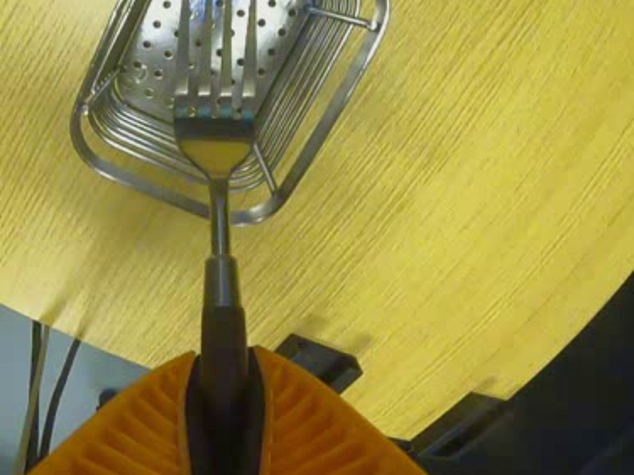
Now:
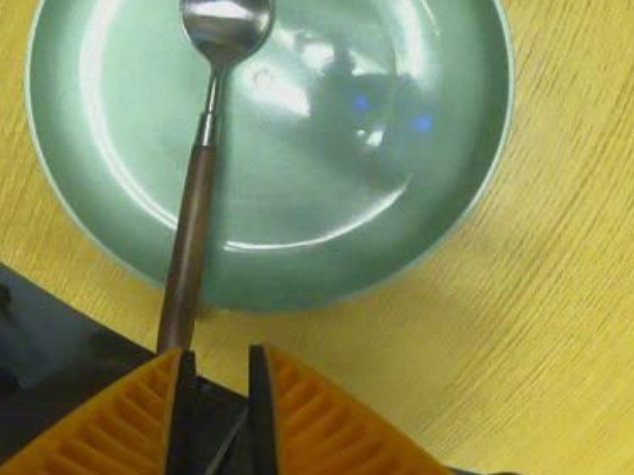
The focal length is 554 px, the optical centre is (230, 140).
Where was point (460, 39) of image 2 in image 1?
out of view
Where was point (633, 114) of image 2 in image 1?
out of view
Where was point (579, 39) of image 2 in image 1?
out of view
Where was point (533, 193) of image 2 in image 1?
out of view
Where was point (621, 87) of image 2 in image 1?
out of view
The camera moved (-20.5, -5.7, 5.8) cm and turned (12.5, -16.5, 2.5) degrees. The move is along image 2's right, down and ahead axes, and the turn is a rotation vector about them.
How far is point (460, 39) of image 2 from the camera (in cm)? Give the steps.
Match in image 1: out of view, so can't triangulate
Depth: about 21.5 cm
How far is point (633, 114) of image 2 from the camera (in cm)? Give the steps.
Match in image 1: out of view, so can't triangulate
Depth: about 21.1 cm
